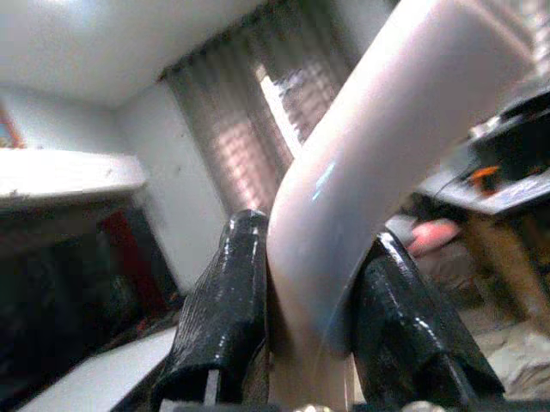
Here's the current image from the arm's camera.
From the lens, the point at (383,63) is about 0.06 m away.
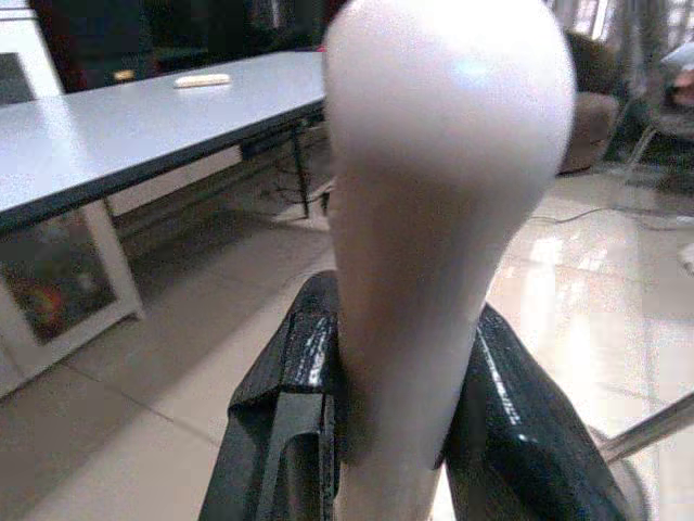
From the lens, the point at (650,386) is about 1.00 m away.
